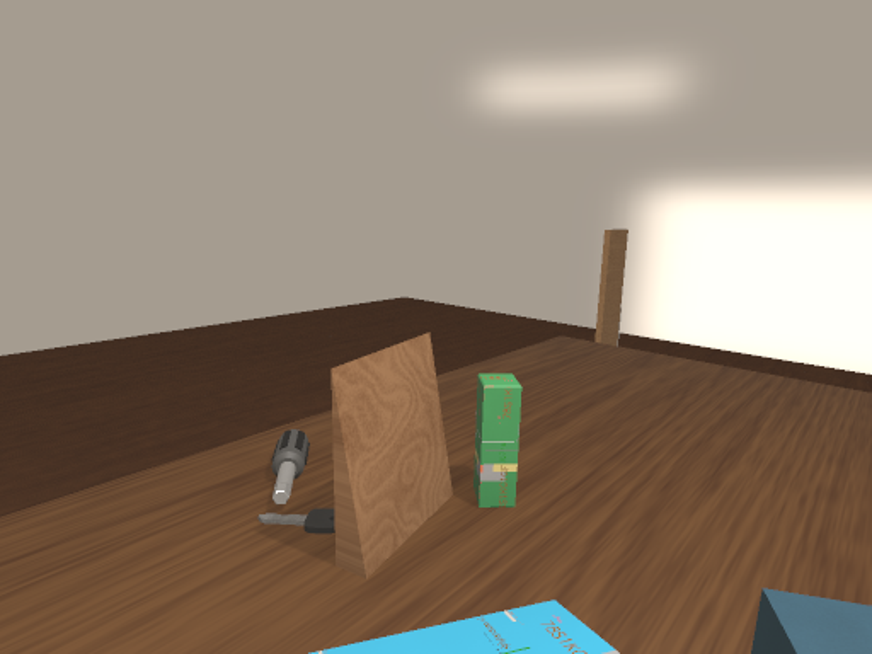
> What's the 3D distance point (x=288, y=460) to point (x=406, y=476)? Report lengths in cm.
9 cm.
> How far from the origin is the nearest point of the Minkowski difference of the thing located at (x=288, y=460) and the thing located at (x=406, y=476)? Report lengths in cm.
5 cm.
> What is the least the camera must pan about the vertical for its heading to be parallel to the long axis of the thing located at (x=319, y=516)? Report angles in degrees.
87°.
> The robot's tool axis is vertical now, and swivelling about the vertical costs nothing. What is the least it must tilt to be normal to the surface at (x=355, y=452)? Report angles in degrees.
80°.
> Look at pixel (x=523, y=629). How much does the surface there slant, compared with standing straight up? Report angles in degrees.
73°.
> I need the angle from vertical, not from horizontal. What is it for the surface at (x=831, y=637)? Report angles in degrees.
90°.
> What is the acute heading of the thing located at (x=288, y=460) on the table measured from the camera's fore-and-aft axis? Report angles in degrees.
10°.
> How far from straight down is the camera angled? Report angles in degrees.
78°.
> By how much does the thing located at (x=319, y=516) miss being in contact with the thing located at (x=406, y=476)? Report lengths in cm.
2 cm.
